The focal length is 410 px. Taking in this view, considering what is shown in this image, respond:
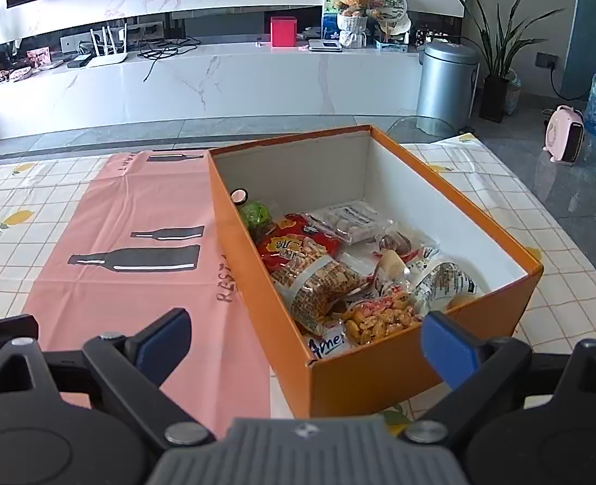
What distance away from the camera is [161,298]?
41.9 centimetres

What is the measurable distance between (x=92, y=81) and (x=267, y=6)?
901mm

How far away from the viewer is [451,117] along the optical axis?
1648 mm

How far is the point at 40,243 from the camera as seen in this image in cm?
48.4

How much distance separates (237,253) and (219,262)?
3.58 inches

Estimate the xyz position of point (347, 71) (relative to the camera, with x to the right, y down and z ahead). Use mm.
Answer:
(219, -764, 1713)

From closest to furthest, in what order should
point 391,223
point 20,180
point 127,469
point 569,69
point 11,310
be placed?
point 127,469 < point 11,310 < point 391,223 < point 20,180 < point 569,69

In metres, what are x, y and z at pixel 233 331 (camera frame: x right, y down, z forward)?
(-0.062, 0.087, 0.387)

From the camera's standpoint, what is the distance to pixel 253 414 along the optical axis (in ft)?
1.045

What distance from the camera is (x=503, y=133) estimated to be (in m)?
1.765

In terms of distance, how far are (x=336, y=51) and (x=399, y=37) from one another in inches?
13.38

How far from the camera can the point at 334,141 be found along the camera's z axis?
1.608 ft

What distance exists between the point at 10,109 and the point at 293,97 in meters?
1.477

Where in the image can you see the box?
(429, 364)

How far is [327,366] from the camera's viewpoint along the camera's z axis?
0.779ft

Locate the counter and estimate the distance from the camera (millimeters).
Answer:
(494, 189), 596 millimeters

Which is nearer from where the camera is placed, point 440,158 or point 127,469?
point 127,469

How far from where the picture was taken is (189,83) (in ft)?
5.550

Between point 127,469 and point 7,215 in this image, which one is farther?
point 7,215
